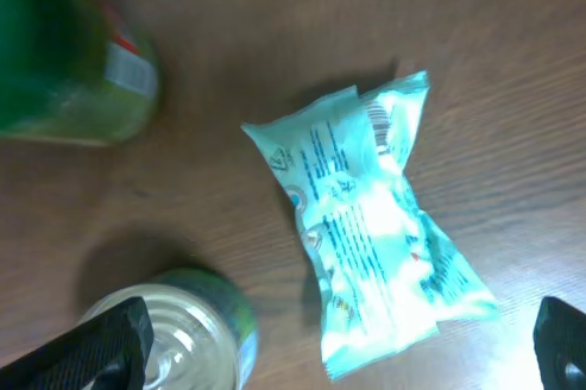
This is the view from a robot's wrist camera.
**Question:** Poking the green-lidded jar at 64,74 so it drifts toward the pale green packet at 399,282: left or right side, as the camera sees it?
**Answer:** Left.

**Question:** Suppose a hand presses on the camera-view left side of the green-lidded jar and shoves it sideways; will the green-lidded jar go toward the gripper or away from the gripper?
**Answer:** Toward the gripper.

